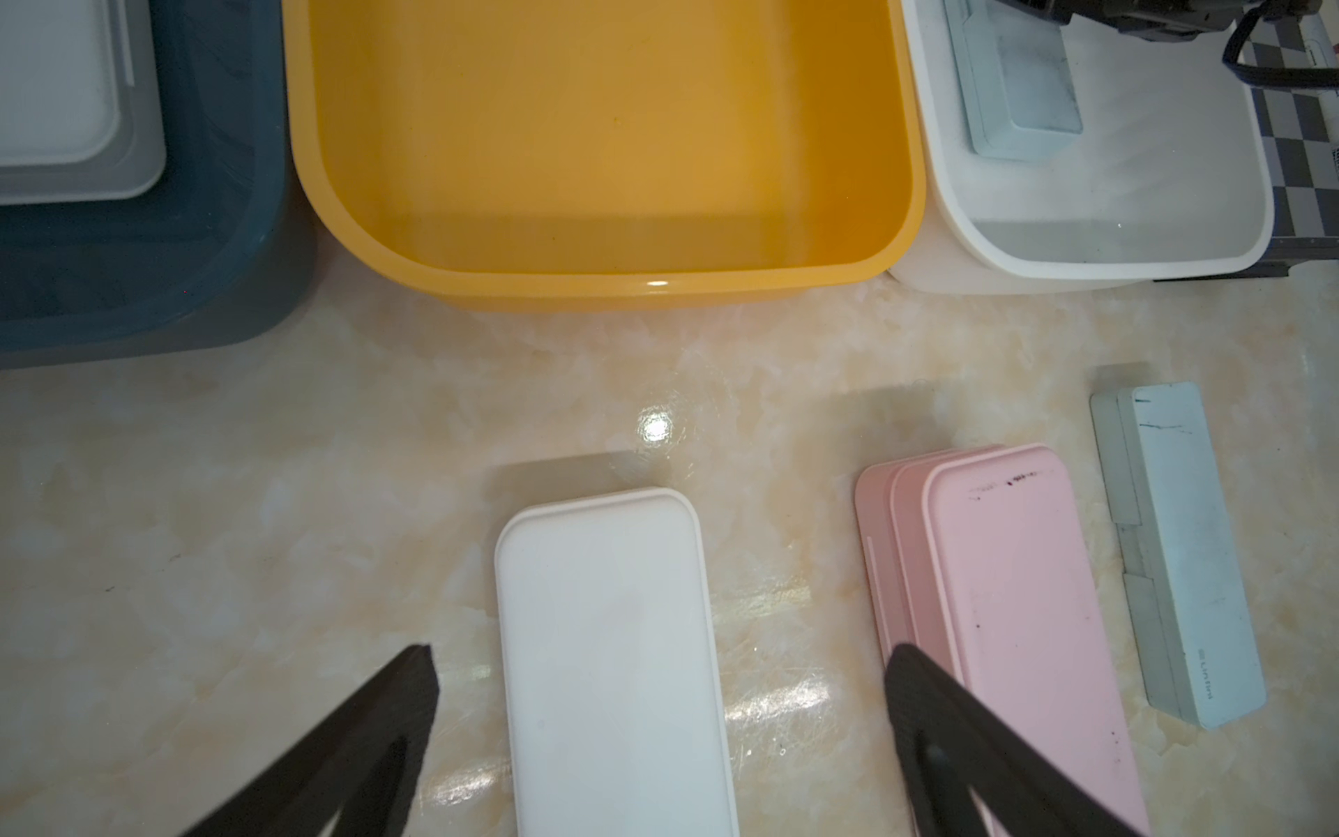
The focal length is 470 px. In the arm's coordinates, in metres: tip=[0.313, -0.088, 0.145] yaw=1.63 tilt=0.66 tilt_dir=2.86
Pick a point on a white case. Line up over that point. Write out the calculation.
White case: at (609, 653)
Where the gripper would land: (601, 575)
Error right in the picture: about 0.003 m
Error up in the picture: about -0.028 m
Picture right, in the arm's axes = (cos(yaw), sin(yaw)) = (cos(1.63), sin(1.63)) = (-0.059, 0.998)
Picture up, in the arm's axes = (-sin(yaw), cos(yaw)) = (-0.998, -0.059)
Move = error right * picture right + error up * picture up = 0.003 * (-0.059, 0.998) + (-0.028) * (-0.998, -0.059) = (0.028, 0.005) m
New position = tip + move = (0.313, -0.088) + (0.028, 0.005) = (0.341, -0.083) m
Distance to move = sqrt(0.028^2 + 0.005^2) = 0.028 m
Already lined up (within 0.02 m)? 0.028 >= 0.02, so no
